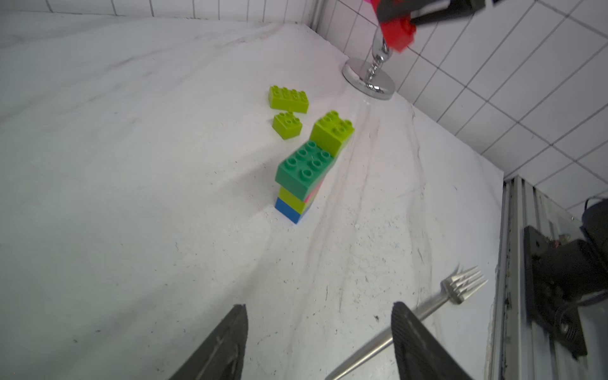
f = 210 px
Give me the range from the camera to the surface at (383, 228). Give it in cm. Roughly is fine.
28cm
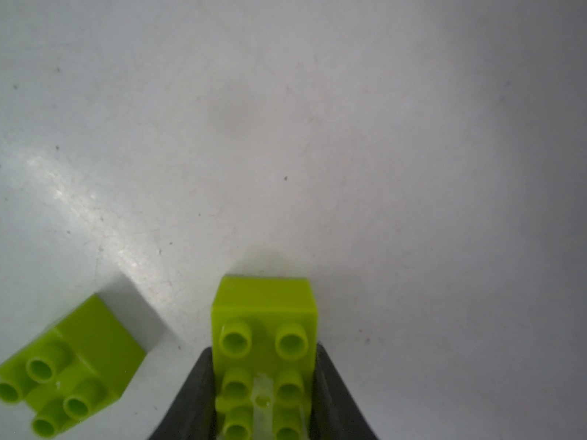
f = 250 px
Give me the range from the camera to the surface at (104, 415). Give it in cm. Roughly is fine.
10cm
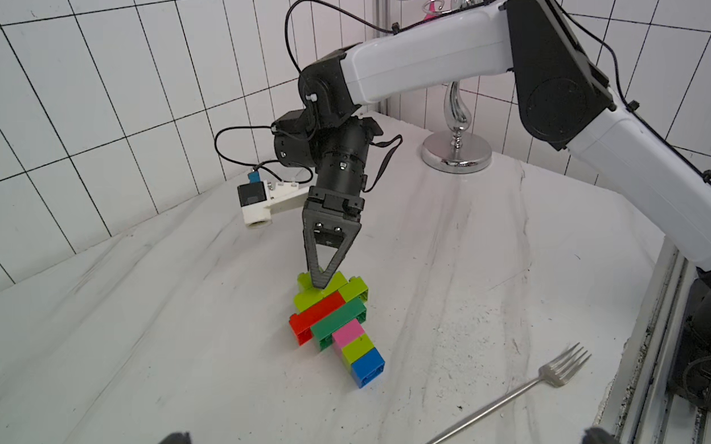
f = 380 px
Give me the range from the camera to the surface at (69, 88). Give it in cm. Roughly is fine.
55cm
